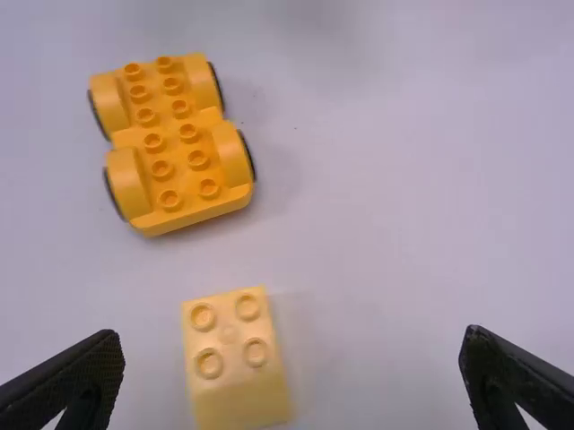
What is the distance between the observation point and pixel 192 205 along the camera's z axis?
14.9cm

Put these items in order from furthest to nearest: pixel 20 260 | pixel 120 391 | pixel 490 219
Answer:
pixel 490 219
pixel 20 260
pixel 120 391

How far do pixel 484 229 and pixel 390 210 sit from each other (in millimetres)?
48

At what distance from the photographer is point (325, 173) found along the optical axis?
0.606ft

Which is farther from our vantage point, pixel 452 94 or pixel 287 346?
pixel 452 94

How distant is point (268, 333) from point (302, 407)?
3.5cm

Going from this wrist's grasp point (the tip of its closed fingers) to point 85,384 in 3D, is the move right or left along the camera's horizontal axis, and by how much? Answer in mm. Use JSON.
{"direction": "left", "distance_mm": 47}

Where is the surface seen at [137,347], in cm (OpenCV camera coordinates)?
(-6.1, 5.2, 14.2)

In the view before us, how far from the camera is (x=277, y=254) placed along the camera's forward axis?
16.3 centimetres

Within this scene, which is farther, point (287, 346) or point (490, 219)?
point (490, 219)

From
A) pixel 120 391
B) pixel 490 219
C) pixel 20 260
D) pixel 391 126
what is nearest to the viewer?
pixel 120 391

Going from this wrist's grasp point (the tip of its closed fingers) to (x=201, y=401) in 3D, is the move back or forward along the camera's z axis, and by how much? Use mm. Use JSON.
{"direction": "forward", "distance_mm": 22}

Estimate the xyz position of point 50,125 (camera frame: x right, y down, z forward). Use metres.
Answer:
(-0.130, -0.051, 0.190)

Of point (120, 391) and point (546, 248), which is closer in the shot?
point (120, 391)

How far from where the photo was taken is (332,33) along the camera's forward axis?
237mm

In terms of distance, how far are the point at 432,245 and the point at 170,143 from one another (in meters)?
0.133

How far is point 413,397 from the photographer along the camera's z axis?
138 mm

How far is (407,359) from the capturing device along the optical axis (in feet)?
0.474

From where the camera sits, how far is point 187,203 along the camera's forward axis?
0.149 meters

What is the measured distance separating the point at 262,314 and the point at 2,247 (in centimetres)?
12.6

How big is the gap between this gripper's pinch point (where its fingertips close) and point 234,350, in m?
0.036

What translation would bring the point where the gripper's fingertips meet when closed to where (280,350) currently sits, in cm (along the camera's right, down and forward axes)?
(-0.4, 1.9, 4.9)

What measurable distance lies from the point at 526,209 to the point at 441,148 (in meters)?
0.053

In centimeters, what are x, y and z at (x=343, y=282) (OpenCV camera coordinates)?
(2.5, 2.9, 15.8)

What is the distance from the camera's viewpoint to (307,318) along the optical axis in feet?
0.493

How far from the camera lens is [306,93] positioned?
0.210 m

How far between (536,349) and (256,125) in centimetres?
17.1
